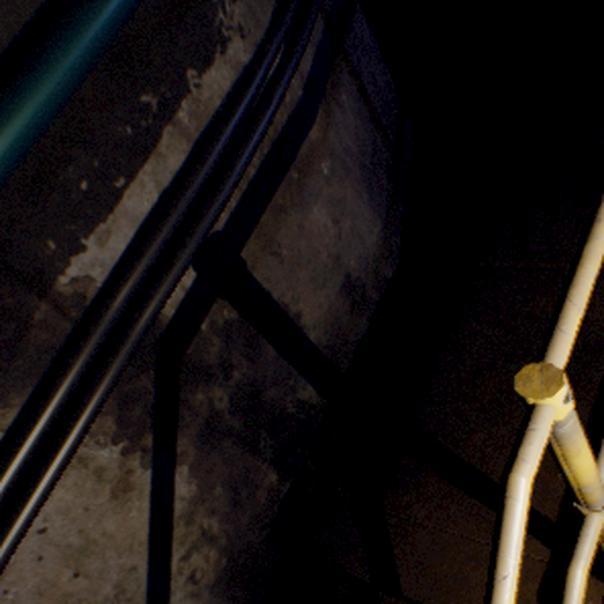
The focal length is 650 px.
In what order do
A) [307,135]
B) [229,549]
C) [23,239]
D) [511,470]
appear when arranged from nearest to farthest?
1. [511,470]
2. [23,239]
3. [229,549]
4. [307,135]

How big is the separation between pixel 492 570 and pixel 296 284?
5.94ft

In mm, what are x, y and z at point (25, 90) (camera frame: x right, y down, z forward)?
(-608, -450, 1695)

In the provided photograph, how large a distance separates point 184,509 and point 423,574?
0.88 metres

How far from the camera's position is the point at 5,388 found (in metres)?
1.81

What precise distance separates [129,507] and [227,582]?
2.00 feet

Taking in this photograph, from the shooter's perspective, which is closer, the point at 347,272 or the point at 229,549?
the point at 229,549

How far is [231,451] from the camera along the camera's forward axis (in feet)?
8.02

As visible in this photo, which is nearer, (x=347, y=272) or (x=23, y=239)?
(x=23, y=239)

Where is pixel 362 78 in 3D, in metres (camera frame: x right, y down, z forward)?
(0.30, -0.98, 3.22)

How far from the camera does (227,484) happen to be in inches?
95.9

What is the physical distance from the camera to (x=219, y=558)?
2.42 meters

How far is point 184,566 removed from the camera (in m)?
2.30

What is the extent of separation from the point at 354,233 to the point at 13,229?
1457 mm

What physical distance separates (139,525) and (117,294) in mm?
772

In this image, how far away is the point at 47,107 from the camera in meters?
1.73

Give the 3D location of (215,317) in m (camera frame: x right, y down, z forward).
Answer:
(-0.29, 0.08, 2.35)

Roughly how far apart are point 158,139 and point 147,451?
963mm

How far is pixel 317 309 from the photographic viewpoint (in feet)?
9.07

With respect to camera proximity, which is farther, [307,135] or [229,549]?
[307,135]

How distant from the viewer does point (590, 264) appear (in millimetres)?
1103

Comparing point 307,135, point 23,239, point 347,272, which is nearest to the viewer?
point 23,239

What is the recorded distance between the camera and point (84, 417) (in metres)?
1.88
